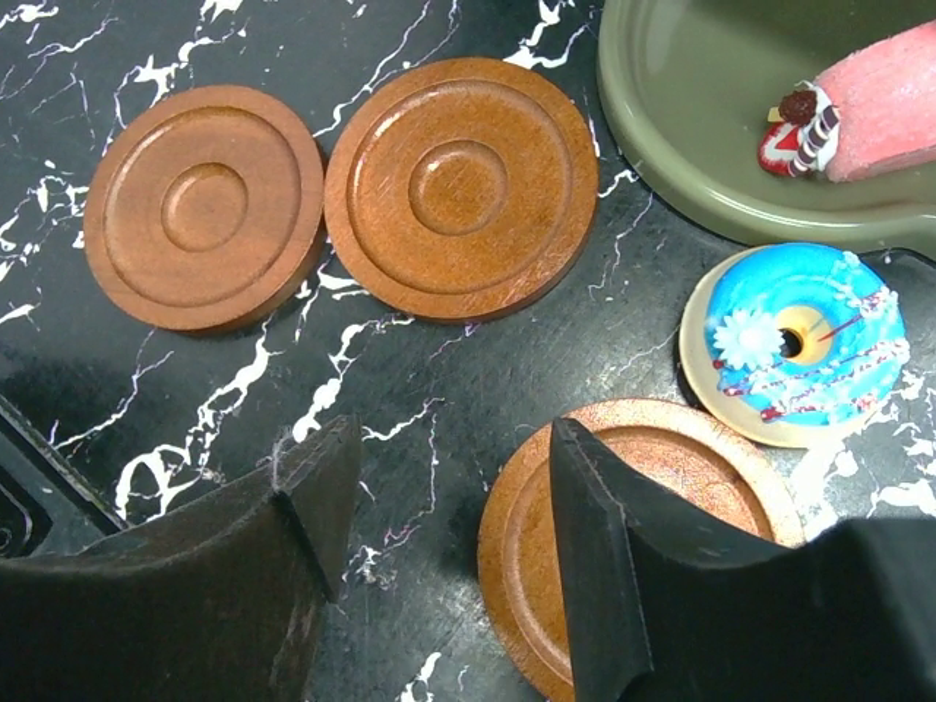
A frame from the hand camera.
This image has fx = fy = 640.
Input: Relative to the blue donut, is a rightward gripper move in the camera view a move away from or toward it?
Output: toward
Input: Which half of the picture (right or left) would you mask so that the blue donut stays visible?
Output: left
